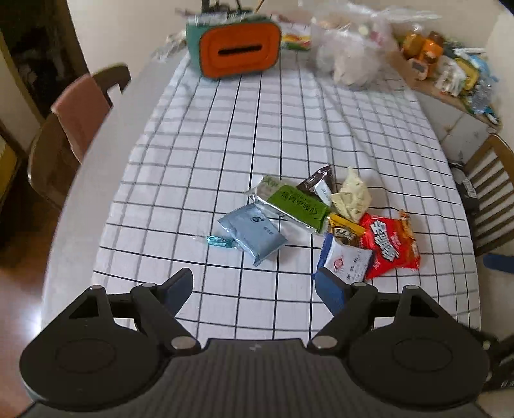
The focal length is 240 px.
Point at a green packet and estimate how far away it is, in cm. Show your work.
Position in the image: (281, 198)
Endpoints: (255, 186), (326, 220)
Size in pixels = √((326 - 255)² + (220 - 186)²) = 79 px
True size ≈ 11.0 cm
Distance = focal length · true size / size in pixels = 240 · 11.0 / 79 = 33.4 cm
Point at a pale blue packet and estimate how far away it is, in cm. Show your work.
Position in the image: (247, 224)
Endpoints: (237, 243), (267, 218)
Size in pixels = √((267 - 237)² + (243 - 218)²) = 39 px
True size ≈ 5.3 cm
Distance = focal length · true size / size in pixels = 240 · 5.3 / 39 = 32.6 cm
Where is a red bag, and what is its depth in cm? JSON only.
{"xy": [389, 237], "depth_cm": 30.4}
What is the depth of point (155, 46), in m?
0.726
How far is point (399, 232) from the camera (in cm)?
30.3
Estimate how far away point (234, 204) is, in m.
0.347
